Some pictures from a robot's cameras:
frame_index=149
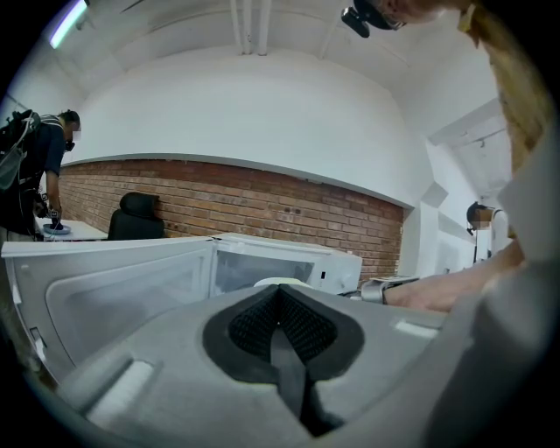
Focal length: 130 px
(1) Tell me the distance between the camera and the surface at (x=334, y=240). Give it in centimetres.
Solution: 90.7
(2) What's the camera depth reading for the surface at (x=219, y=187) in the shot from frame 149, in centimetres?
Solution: 82.6
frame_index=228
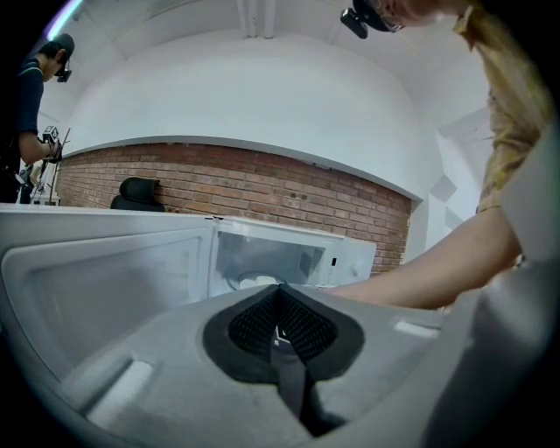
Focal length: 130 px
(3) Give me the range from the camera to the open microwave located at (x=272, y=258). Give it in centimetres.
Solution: 58.8
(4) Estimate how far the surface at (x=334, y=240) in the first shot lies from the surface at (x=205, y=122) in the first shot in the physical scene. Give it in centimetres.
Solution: 122.3
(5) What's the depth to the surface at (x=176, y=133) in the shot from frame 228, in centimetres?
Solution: 59.8
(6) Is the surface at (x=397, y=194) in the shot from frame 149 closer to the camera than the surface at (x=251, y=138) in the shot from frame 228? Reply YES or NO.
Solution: NO
